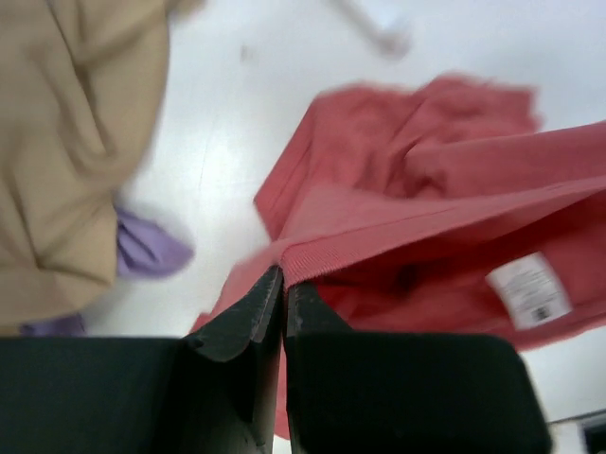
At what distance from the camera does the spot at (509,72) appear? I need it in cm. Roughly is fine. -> 40 cm
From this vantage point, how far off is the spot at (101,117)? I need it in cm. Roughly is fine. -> 35 cm
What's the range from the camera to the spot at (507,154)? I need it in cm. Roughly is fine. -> 23 cm
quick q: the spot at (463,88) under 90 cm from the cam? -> Yes
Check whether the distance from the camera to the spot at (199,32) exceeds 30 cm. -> Yes
